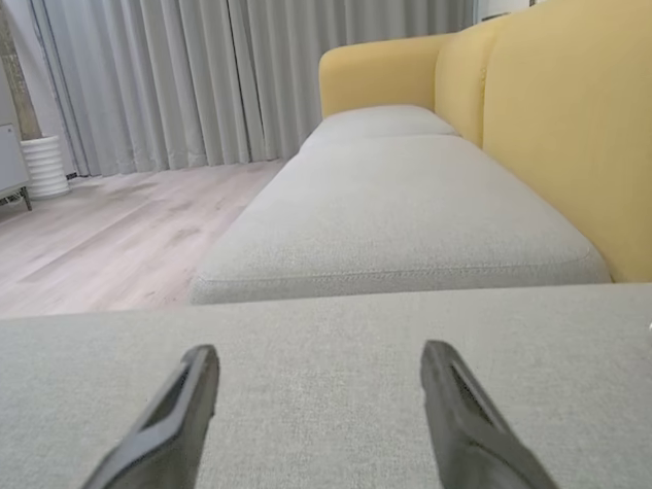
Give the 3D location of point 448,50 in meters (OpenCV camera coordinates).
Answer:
(0.522, -0.817, 2.315)

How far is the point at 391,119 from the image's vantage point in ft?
6.956

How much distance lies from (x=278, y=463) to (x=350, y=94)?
8.954 ft

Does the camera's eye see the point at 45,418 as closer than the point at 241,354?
Yes

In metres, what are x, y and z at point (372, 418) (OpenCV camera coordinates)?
(0.027, 0.099, 0.280)

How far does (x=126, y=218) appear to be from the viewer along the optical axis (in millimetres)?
2491

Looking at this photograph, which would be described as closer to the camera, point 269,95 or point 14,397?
point 14,397

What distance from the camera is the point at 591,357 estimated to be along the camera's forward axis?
1.088 feet

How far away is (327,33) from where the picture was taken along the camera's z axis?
3.520 metres

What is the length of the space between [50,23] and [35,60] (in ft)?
0.889

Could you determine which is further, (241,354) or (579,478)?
(241,354)

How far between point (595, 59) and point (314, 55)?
3.000m

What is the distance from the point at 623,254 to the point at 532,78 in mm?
547

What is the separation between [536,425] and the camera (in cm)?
26.8

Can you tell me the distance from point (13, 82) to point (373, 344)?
3.429m

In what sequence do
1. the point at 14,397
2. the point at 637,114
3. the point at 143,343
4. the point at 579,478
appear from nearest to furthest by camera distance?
the point at 579,478 < the point at 14,397 < the point at 143,343 < the point at 637,114

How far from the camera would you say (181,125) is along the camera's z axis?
374.5 centimetres

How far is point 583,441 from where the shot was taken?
256mm

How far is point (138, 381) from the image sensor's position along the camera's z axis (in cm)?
34.0

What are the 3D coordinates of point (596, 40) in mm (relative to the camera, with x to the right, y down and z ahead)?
(385, -287, 771)

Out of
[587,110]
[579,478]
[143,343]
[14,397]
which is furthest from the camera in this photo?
[587,110]

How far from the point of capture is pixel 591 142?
0.766 m

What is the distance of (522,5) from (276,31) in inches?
69.06
